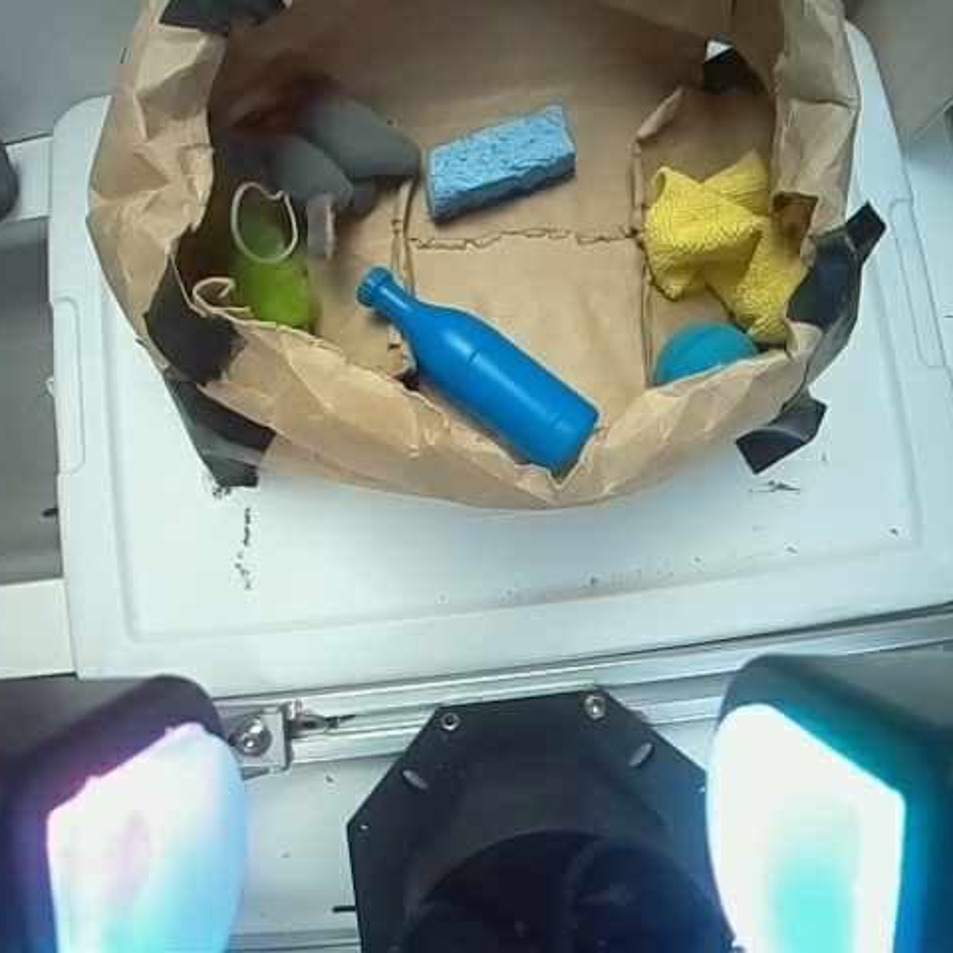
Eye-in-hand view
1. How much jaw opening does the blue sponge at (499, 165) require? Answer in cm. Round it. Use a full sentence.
The blue sponge at (499, 165) is approximately 3 centimetres in width.
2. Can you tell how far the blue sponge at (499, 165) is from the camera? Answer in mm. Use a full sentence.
The blue sponge at (499, 165) has a depth from the camera of 278 millimetres.
